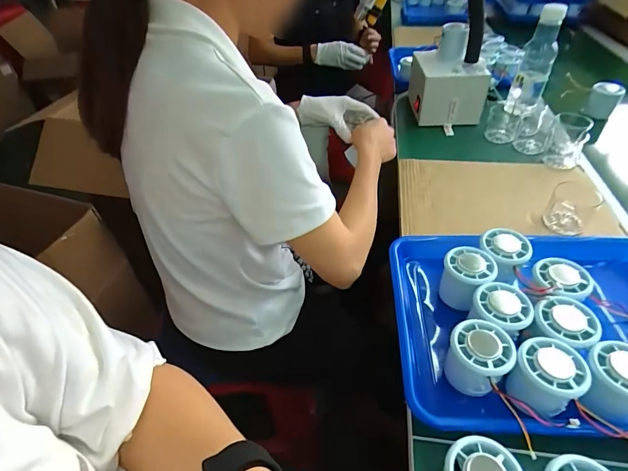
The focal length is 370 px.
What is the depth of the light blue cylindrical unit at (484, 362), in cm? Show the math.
Edge pixels: (479, 319), (479, 396)
Actual size ≈ 7.7 cm
Apparent size = 396 − 319 = 77 px
Distance from the camera = focal length × actual size / apparent size = 370 × 7.7 / 77 = 37.0 cm
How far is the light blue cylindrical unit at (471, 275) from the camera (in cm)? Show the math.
Edge pixels: (468, 246), (468, 311)
Actual size ≈ 7.7 cm
Apparent size = 311 − 246 = 65 px
Distance from the camera = focal length × actual size / apparent size = 370 × 7.7 / 65 = 43.8 cm
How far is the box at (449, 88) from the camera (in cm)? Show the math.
Edge pixels: (408, 87), (489, 87)
Actual size ≈ 17.3 cm
Apparent size = 489 − 408 = 81 px
Distance from the camera = focal length × actual size / apparent size = 370 × 17.3 / 81 = 79.0 cm
